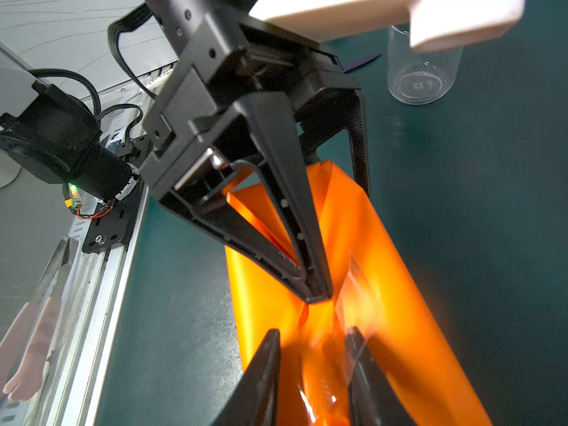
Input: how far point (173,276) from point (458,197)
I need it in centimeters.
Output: Estimated: 34.0 centimeters.
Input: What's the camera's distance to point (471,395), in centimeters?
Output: Close to 8.3 centimeters.
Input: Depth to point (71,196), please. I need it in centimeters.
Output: It's roughly 37.3 centimeters from the lens.
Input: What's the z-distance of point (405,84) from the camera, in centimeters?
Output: Point (405,84) sits about 27.5 centimeters away.
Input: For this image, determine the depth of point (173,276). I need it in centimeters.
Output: Roughly 30.7 centimeters.
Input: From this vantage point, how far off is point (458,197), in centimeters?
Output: Its depth is about 24.0 centimeters.
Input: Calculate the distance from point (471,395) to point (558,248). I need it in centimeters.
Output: ~21.0 centimeters
